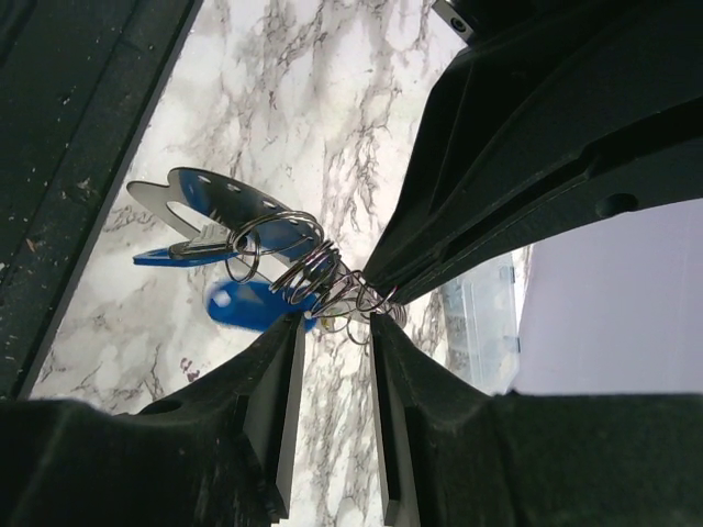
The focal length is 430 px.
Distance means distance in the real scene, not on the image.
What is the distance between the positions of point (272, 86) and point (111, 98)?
0.126 meters

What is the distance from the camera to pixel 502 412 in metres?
0.032

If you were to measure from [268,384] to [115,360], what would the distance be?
223 millimetres

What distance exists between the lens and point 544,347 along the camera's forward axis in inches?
30.05

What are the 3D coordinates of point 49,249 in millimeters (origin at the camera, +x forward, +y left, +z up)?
(239, 171, 9)

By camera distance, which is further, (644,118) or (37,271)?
(37,271)

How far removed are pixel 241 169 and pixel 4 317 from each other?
17.4 centimetres

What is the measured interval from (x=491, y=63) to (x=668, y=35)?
0.057m

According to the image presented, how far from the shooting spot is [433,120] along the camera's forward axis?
0.152 meters

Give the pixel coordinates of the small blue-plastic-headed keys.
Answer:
(247,306)

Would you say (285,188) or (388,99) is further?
(388,99)

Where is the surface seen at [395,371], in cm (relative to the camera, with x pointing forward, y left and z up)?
(9.1, -0.9, -2.2)

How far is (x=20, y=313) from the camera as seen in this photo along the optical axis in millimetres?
229

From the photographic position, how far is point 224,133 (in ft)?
1.030

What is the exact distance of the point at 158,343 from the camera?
0.935ft

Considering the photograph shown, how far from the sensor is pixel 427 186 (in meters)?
0.148

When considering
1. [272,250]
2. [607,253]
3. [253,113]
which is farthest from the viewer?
[607,253]

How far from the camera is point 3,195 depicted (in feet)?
0.727
